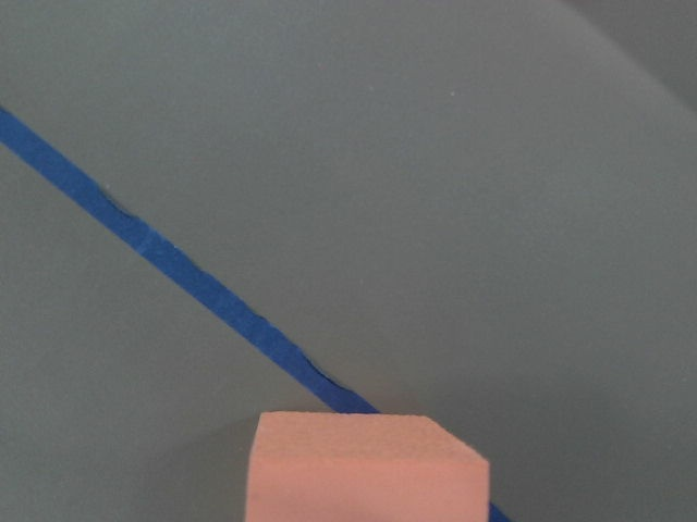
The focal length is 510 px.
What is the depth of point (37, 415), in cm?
17.1
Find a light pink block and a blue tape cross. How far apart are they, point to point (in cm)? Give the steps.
Light pink block: pixel (320, 467), depth ≈ 12.4 cm
Blue tape cross: pixel (17, 136), depth ≈ 17.7 cm
Offset across the image ≈ 14.5 cm
Depth offset = 17.7 - 12.4 = 5.3 cm
Total distance = √(offset across the image² + depth offset²) = √(14.5² + 5.3²) = 15.4 cm
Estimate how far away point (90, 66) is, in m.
0.182
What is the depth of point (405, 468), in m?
0.126
